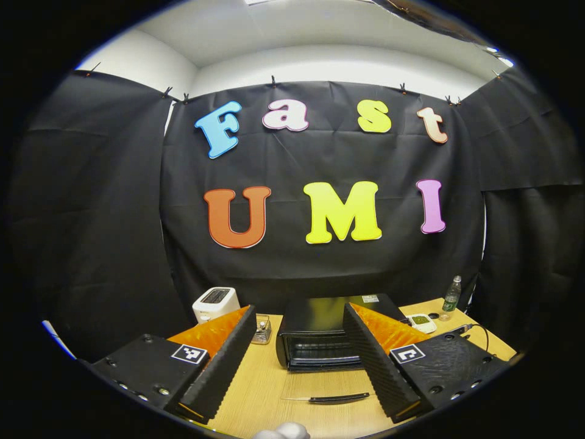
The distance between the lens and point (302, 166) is 0.781 m.
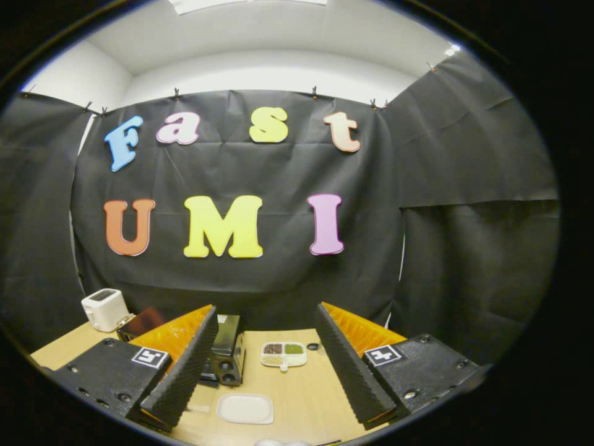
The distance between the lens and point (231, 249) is 0.820 m.
